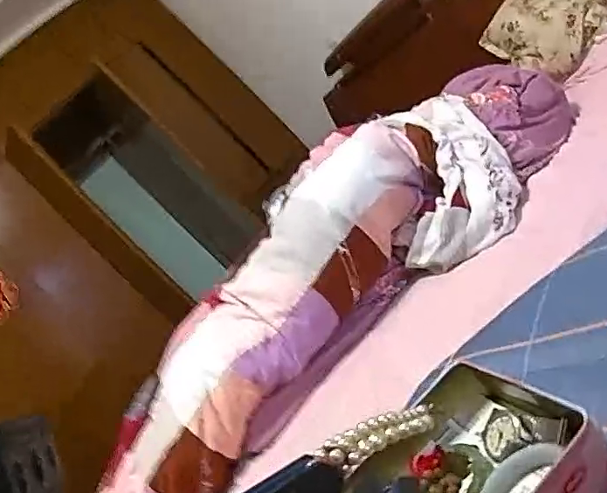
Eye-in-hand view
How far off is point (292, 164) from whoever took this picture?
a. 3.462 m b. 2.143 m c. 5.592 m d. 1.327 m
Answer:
a. 3.462 m
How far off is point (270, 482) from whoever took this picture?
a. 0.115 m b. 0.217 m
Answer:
b. 0.217 m
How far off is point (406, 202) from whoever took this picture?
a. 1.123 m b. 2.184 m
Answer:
a. 1.123 m
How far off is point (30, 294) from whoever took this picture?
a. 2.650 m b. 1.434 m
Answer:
a. 2.650 m
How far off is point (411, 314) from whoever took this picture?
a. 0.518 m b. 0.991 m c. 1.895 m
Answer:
b. 0.991 m
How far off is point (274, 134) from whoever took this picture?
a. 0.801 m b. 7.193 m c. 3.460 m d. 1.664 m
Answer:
c. 3.460 m
